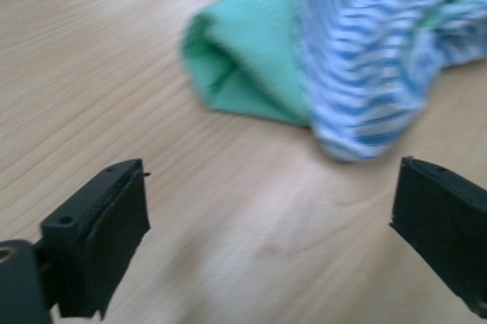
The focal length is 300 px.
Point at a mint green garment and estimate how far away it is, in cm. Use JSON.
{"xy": [237, 46], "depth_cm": 15.5}
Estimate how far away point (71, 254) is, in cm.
6.3
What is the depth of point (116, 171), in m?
0.085
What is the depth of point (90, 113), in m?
0.165
